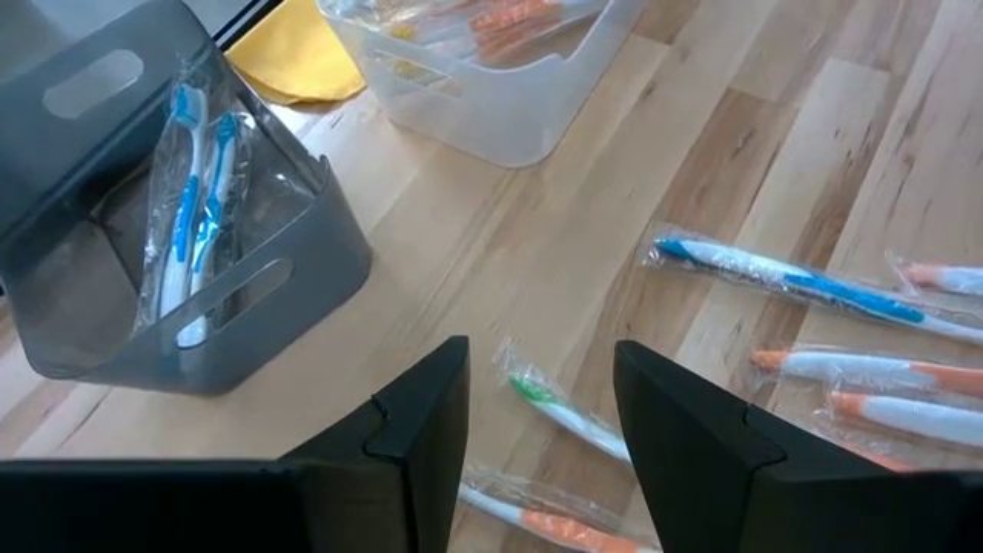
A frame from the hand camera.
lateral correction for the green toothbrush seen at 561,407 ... Right
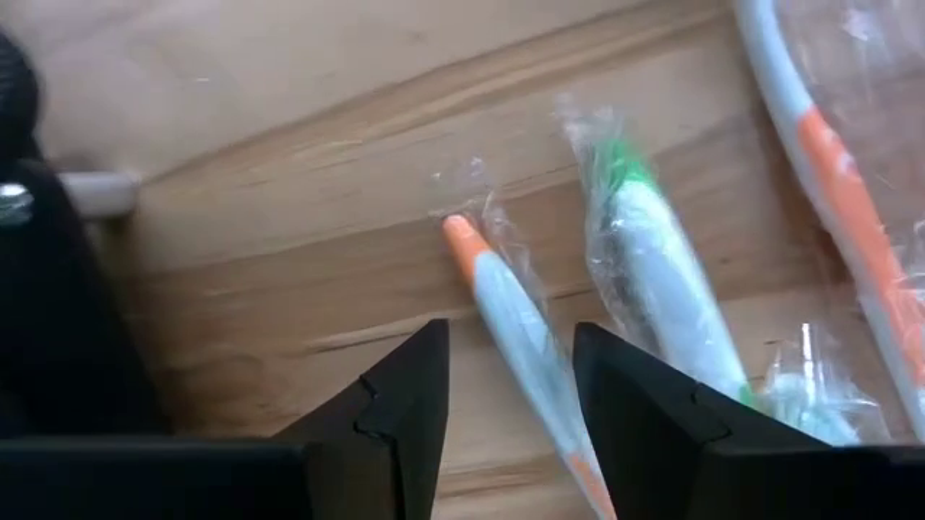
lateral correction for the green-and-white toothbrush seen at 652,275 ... Right
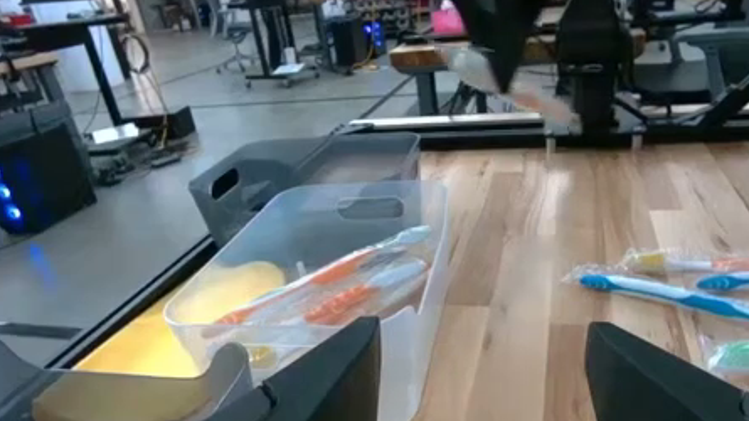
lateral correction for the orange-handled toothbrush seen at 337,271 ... Left
